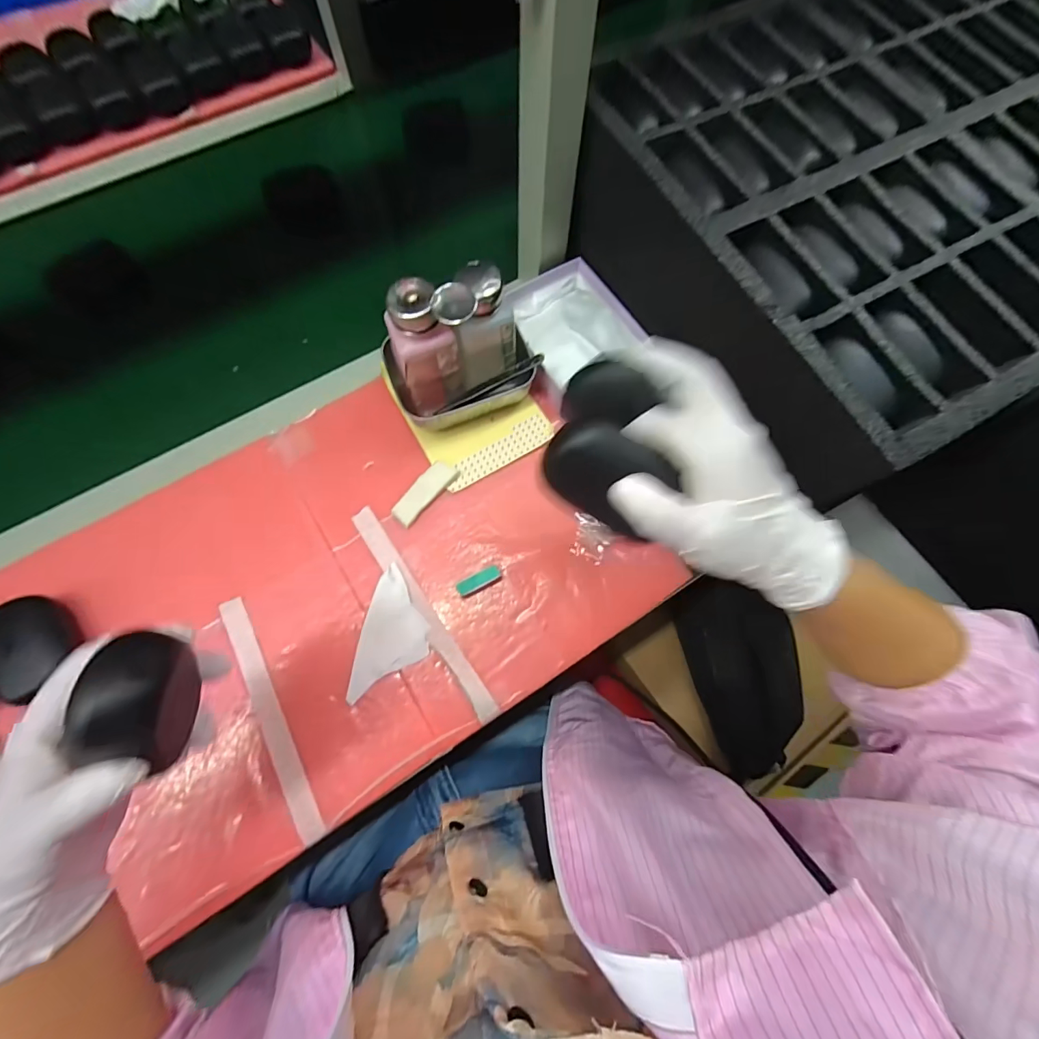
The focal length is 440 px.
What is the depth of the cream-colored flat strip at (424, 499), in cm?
42.1
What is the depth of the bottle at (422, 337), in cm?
38.8
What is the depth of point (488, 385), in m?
0.42
